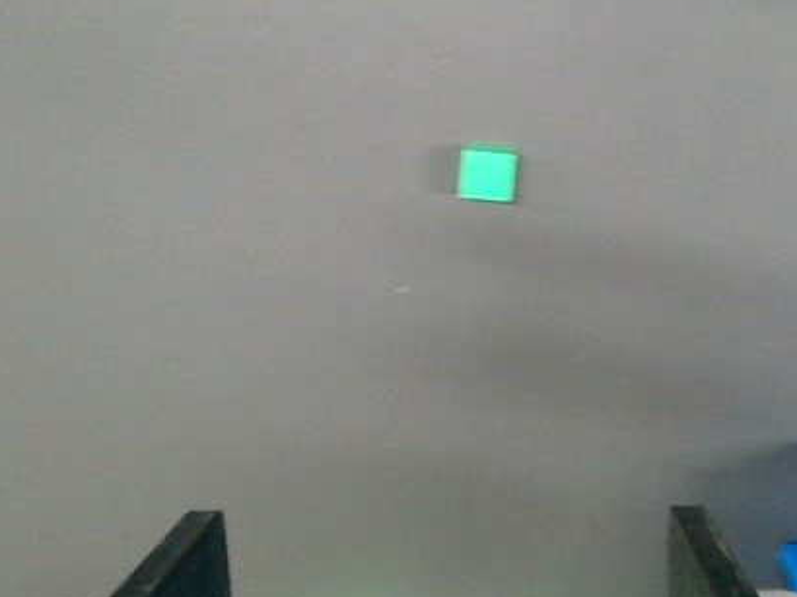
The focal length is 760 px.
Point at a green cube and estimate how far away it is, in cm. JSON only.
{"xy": [488, 168], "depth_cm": 54.6}
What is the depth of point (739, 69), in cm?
53.3
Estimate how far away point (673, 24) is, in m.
0.52
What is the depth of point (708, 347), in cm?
60.0
